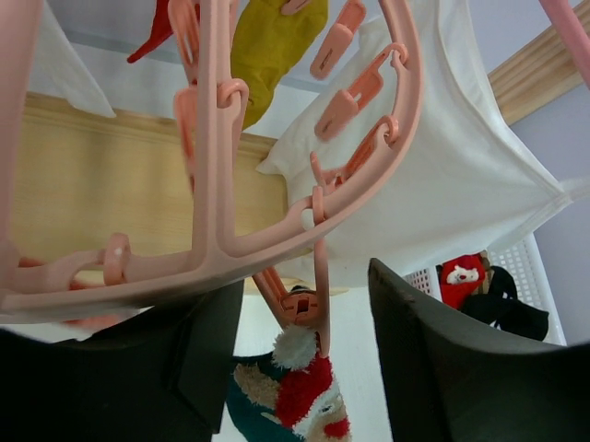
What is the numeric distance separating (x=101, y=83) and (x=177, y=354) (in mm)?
587

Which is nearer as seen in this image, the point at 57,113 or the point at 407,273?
the point at 407,273

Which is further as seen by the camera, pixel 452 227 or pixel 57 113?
pixel 57 113

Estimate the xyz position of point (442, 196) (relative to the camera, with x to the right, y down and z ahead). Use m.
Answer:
(0.130, -0.023, 0.325)

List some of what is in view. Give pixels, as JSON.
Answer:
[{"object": "teal sock", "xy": [287, 405]}, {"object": "pink peg", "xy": [300, 305]}, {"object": "hanger", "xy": [222, 250]}]

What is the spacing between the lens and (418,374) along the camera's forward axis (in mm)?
81

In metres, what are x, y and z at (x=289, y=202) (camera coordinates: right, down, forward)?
(-0.017, -0.031, 0.569)

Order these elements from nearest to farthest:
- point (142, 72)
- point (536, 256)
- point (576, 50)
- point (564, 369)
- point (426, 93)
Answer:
point (564, 369), point (576, 50), point (426, 93), point (142, 72), point (536, 256)

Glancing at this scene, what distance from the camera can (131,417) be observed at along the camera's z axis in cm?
6.3

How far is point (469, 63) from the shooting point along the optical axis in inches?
11.07

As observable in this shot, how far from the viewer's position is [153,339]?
69 millimetres

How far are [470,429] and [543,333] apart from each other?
675 millimetres

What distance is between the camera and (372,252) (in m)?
0.40

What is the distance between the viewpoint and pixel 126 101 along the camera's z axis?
0.54 m

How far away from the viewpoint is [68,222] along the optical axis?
453mm

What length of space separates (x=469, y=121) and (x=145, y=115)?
40.9 centimetres

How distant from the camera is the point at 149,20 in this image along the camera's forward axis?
54.9 cm

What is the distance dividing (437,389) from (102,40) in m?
0.68
